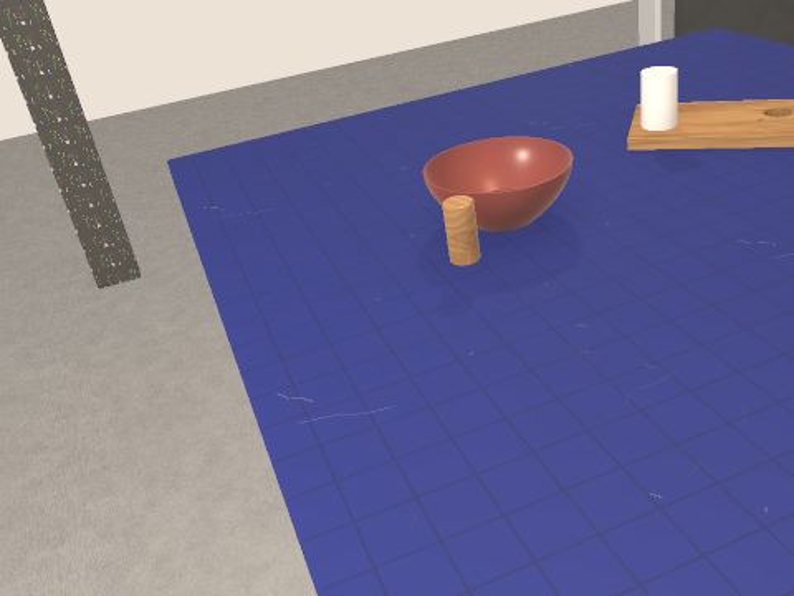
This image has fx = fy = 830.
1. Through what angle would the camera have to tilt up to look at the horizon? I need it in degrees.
29
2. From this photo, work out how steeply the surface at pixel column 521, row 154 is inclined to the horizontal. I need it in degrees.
65
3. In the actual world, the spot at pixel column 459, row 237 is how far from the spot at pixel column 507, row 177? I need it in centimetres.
13
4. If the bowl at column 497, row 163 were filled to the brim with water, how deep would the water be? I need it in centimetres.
4
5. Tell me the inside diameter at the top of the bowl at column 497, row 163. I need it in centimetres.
12
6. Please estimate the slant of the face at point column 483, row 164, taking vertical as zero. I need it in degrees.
31
